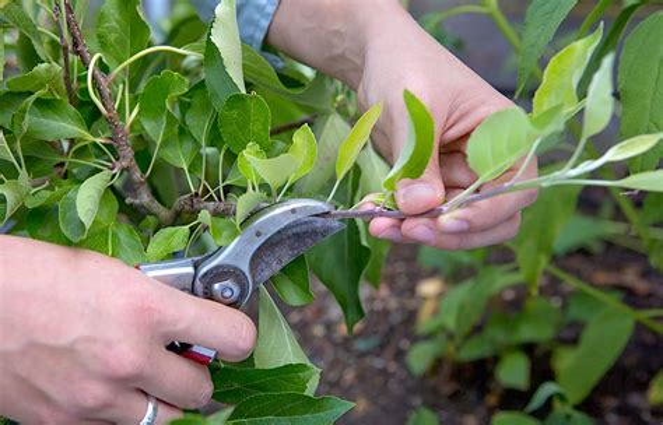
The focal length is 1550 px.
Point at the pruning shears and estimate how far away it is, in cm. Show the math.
Position in the image: (246, 259)
Opposite edges: (168, 346), (329, 204)
Size in the image = sqrt((329 - 168)^2 + (346 - 204)^2) = 215 px
Physical size: about 9.0 cm
Distance = focal length * physical size / size in the image = 1550 * 9.0 / 215 = 64.9 cm
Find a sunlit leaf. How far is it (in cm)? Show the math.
Position in the image: (260, 382)
Opposite edges: (214, 387), (316, 372)
Size in the image = sqrt((316 - 214)^2 + (387 - 372)^2) = 103 px
Physical size: about 4.6 cm
Distance = focal length * physical size / size in the image = 1550 * 4.6 / 103 = 69.2 cm
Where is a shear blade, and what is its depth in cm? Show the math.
Position in the image: (290, 245)
Opposite edges: (251, 270), (334, 220)
Size in the image = sqrt((334 - 251)^2 + (270 - 220)^2) = 97 px
Physical size: about 4.2 cm
Distance = focal length * physical size / size in the image = 1550 * 4.2 / 97 = 67.1 cm
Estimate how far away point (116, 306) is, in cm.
60.6
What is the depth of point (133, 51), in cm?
72.5
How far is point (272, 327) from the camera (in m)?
0.707
